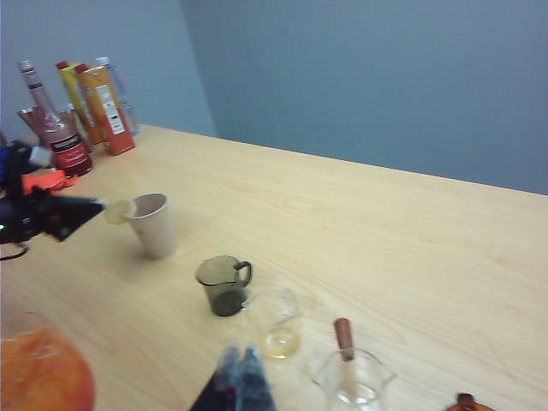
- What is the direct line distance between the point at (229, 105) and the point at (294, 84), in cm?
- 52 cm
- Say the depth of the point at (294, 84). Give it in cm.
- 195 cm
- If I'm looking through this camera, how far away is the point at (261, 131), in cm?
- 229 cm
